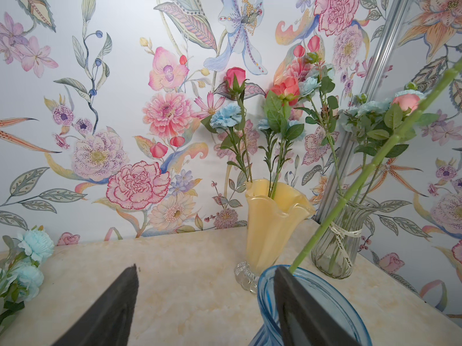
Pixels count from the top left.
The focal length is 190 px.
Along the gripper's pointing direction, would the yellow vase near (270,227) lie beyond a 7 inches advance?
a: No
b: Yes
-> b: Yes
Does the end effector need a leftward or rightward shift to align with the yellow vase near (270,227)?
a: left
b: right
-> b: right
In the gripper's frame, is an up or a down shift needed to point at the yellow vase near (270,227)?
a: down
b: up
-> a: down
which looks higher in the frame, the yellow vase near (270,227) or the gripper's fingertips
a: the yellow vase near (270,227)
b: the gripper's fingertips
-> a: the yellow vase near (270,227)
